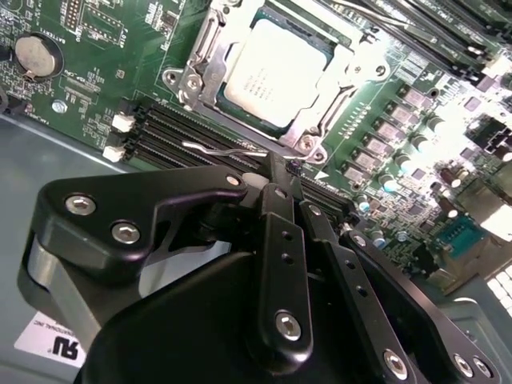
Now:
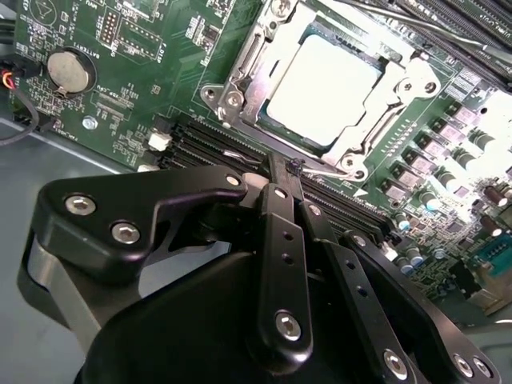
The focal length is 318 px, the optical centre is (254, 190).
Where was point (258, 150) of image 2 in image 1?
[221, 133]
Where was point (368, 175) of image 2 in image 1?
[327, 157]
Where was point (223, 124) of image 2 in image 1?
[184, 107]
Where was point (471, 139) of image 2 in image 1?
[424, 122]
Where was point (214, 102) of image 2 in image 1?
[175, 85]
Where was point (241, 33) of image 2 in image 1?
[197, 18]
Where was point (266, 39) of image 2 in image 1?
[219, 24]
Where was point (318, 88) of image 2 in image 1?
[271, 71]
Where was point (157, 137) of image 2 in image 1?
[120, 118]
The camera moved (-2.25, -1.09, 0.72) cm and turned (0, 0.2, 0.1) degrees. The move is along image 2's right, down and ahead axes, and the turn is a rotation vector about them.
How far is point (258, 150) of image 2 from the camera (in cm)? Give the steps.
In image 1: (221, 133)
Lens distortion: small
Corrected for the turn = (221, 133) rotated by (0, -0.2, -0.1) degrees = (220, 133)
Shift in x = 220 - 258 = -38 px
Pixels from centre = 220 - 254 = -34 px
Depth = (focal length * move right - pixels from centre * move ahead) / shift = (318 * (-2.25) - (-34) * 0.72) / (-38) = (-715.5 - (-24.48)) / (-38) = -691.02 / (-38) = 18.2 cm
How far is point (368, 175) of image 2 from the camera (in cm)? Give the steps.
In image 1: (327, 157)
Lens distortion: small
Corrected for the turn = (327, 157) rotated by (0, -0.2, -0.1) degrees = (326, 157)
Shift in x = 326 - 368 = -42 px
Pixels from centre = 326 - 254 = 72 px
Depth = (focal length * move right - pixels from centre * move ahead) / shift = (318 * (-2.25) - 72 * 0.72) / (-42) = (-715.5 - 51.84) / (-42) = -767.34 / (-42) = 18.3 cm
